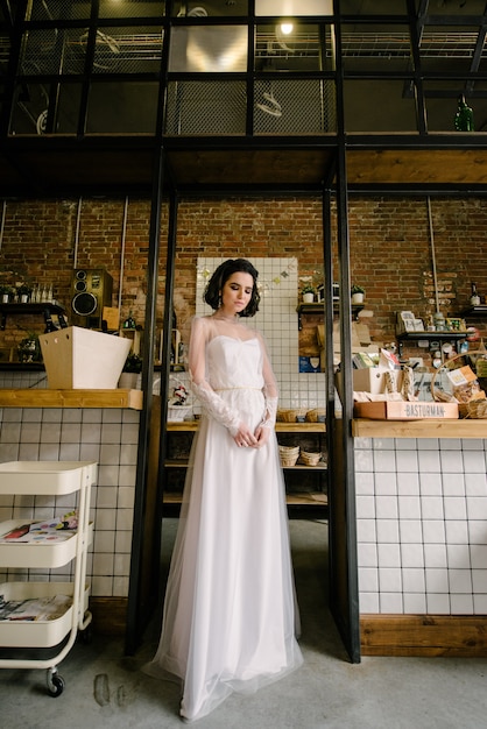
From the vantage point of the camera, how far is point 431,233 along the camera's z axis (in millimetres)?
5145

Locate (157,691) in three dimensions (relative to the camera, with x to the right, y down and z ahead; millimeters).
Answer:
(-339, 1294, 1638)

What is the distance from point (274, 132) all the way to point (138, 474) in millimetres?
1917

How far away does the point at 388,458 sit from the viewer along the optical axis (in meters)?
2.03

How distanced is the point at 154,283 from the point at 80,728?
6.02 feet

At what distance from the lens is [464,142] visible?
7.01 ft

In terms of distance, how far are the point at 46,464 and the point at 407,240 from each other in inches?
190

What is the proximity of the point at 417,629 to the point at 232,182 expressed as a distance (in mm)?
2548

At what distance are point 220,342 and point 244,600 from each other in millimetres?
1131

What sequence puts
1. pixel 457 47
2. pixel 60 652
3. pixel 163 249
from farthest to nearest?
pixel 163 249, pixel 457 47, pixel 60 652

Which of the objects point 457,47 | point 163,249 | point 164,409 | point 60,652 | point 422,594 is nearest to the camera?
point 60,652

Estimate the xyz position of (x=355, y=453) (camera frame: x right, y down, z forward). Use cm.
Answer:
(55, 44, 203)

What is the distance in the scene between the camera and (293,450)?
14.1 ft

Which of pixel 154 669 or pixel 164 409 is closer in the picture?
pixel 154 669

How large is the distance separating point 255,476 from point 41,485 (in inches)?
35.2

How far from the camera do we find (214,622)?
1.65 m

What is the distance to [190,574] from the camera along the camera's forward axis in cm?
177

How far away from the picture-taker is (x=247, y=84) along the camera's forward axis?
89.2 inches

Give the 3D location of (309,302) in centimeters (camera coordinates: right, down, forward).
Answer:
(76, -72, 480)

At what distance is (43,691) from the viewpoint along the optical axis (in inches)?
64.0

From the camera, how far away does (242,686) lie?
5.37 ft

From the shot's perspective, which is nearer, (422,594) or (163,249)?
(422,594)

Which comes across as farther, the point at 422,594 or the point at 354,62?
the point at 354,62
